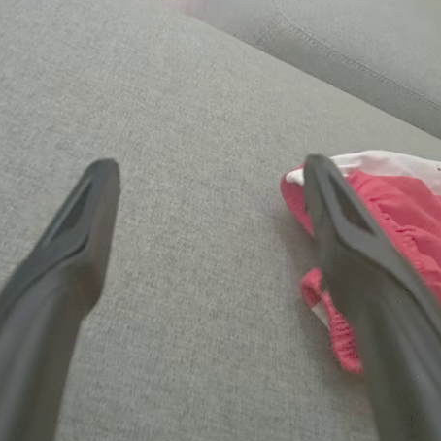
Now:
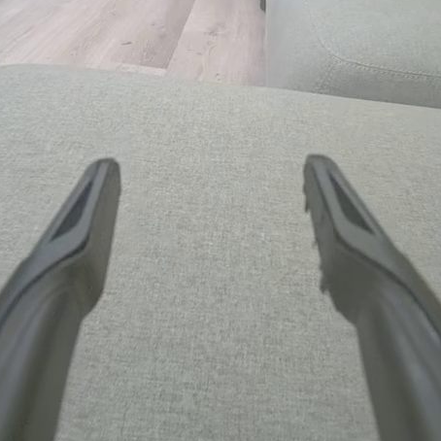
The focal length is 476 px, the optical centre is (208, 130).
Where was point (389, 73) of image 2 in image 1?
[326, 49]
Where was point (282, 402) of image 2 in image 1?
[116, 378]
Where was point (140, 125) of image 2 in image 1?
[49, 16]
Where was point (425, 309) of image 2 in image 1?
on the gripper
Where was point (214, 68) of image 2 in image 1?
out of view
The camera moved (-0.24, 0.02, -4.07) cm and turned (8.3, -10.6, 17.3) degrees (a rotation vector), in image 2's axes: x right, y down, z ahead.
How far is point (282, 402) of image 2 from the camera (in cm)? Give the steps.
Same point in image 1: (116, 378)
Lens distortion: small
Corrected for the turn = (116, 378) rotated by (-8.3, 10.6, -17.3) degrees = (295, 476)
Shift in y = 476 - 402 = 74 px
Pixels from centre = 476 - 130 = 346 px
Depth = (focal length * move down - pixels from centre * move ahead) / shift = (476 * 0.02 - 346 * (-4.07)) / 74 = (9.52 - (-1408.22)) / 74 = 1417.74 / 74 = 19.2 cm
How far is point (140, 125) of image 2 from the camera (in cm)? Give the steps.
Same point in image 1: (49, 16)
Lens distortion: small
Corrected for the turn = (49, 16) rotated by (-8.3, 10.6, -17.3) degrees = (128, 126)
Shift in x = 128 - 140 = -12 px
Pixels from centre = 128 - 208 = -80 px
Depth = (focal length * move right - pixels from centre * move ahead) / shift = (476 * (-0.24) - (-80) * (-4.07)) / (-12) = (-114.24 - 325.6) / (-12) = -439.84 / (-12) = 36.7 cm
